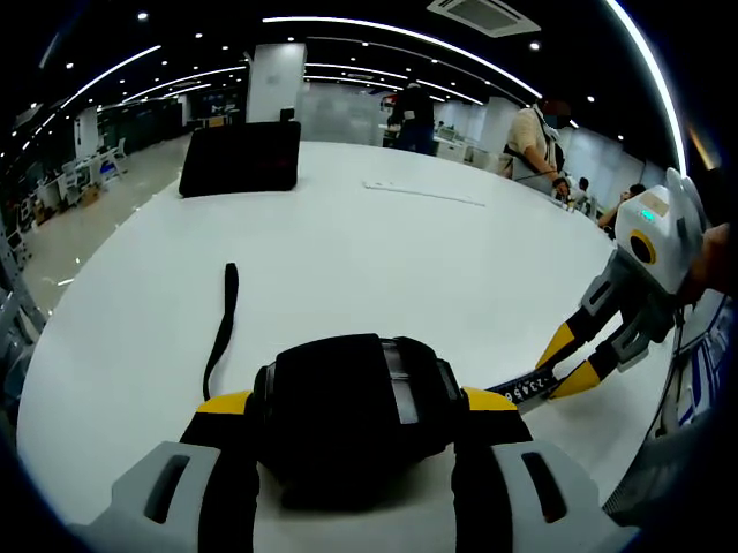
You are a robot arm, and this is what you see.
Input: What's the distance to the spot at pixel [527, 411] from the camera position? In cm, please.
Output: It's about 14.3 cm away.
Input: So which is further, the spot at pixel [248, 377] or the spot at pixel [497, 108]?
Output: The spot at pixel [497, 108] is the farther one.
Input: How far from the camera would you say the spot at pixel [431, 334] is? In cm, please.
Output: It's about 19.9 cm away.
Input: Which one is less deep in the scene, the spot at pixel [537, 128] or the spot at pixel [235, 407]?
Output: The spot at pixel [235, 407] is closer.
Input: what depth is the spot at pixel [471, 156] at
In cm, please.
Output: About 457.9 cm from the camera.
